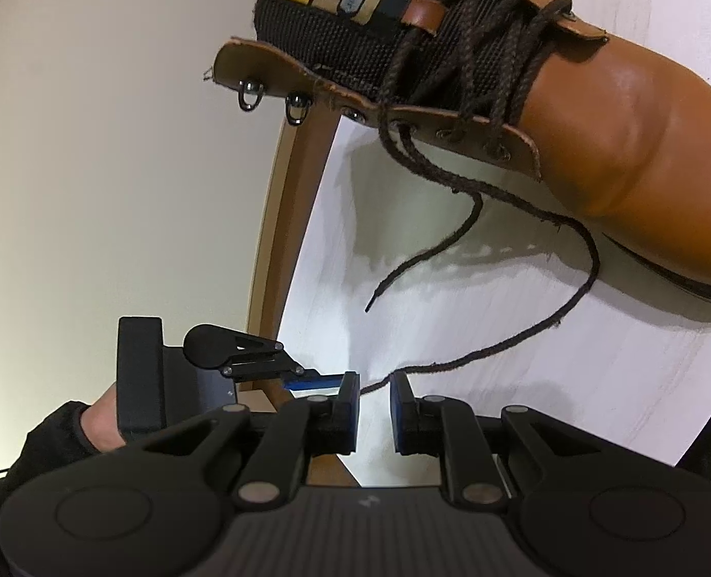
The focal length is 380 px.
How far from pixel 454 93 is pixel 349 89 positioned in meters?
0.043

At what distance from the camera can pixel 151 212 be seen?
1453 mm

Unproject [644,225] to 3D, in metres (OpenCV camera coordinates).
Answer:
(0.115, -0.026, 0.118)

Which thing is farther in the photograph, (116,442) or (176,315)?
(176,315)

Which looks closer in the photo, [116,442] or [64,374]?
[116,442]

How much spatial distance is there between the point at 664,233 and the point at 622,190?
0.026 metres

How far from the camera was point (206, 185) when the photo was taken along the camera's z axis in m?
1.569

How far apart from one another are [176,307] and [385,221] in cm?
165.8

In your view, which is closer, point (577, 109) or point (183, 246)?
point (577, 109)

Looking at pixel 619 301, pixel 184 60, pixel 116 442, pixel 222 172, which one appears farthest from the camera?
pixel 222 172

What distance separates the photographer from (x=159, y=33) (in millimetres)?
1124

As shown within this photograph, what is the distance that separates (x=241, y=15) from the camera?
4.209 feet

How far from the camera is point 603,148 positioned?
0.371 ft

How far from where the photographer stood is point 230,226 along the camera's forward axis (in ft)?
5.664

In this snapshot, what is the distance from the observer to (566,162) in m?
0.127

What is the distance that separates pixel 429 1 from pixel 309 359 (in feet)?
1.158

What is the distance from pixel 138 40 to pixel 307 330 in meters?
1.486

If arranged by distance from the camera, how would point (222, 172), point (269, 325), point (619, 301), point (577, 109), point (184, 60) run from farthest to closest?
point (269, 325)
point (222, 172)
point (184, 60)
point (619, 301)
point (577, 109)

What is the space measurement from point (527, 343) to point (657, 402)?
9.3 cm

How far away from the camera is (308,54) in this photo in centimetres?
14.1

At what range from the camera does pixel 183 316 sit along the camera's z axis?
5.725 feet

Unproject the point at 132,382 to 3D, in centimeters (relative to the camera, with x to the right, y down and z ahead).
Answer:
(-13.3, 5.5, 19.2)

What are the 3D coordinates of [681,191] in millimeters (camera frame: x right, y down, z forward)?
(124, -38, 101)
